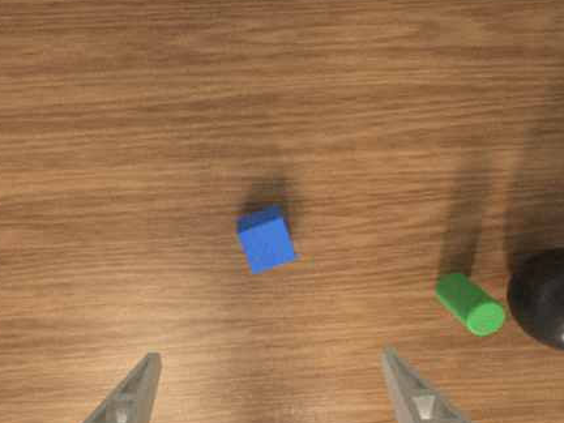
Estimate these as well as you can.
Question: Estimate depth: the cylinder at (470, 303). (Unit: inches) Reply in plain English.
Answer: I'd estimate 10 inches.

Question: Which one's nearer, the cube at (265, 239) or the spot at (18, 384)? Reply in plain English.
Answer: The cube at (265, 239) is closer to the camera.

Question: Give the depth of the spot at (539, 170) relative to the camera. (Unit: inches) Reply in plain English.
Answer: Close to 11 inches.

Question: Find which of the spot at (379, 330) and the spot at (205, 26) lies farther from the camera. Reply in plain English.
Answer: the spot at (379, 330)

Question: Check: the spot at (139, 243) nearer than 6.1 inches to camera? Reply YES or NO.
Answer: NO.

Question: From where this photo was taken, how far away is the spot at (310, 140), in inches? Reply in plain English.
Answer: Maybe 10 inches.

Question: How far back from the lens is the spot at (133, 295), in inches? Reply in plain English.
Answer: 11 inches from the camera.

